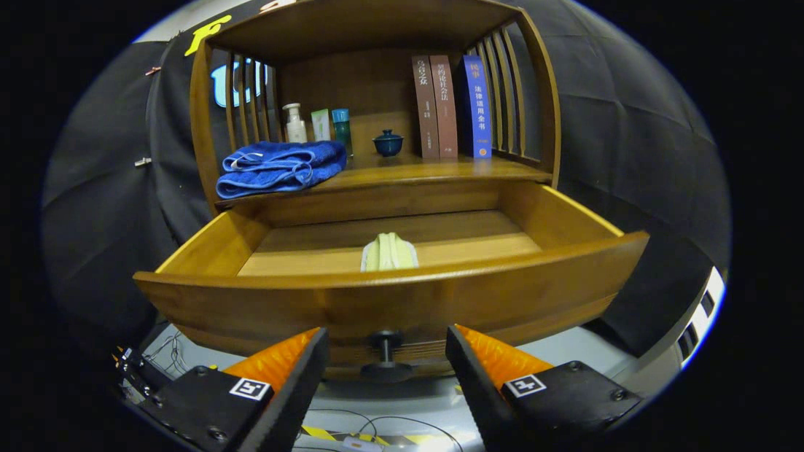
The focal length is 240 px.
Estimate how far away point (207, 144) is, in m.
0.26
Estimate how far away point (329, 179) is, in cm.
34.7
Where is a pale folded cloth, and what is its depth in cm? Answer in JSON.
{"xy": [389, 252], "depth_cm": 29.0}
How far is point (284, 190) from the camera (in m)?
0.30
